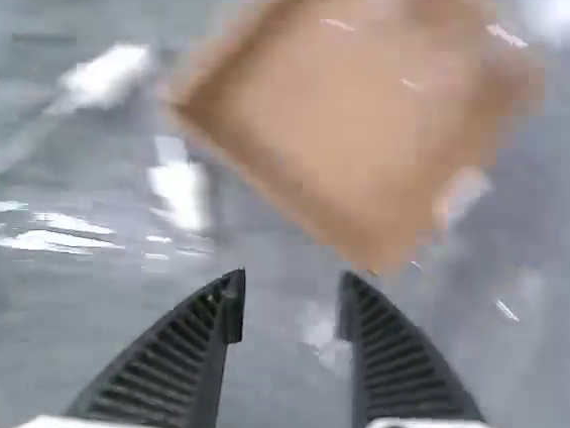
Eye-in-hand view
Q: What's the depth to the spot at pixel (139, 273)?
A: 10.9 inches
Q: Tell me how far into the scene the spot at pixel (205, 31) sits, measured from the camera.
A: 10.9 inches
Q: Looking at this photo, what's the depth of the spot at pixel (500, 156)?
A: 11.9 inches
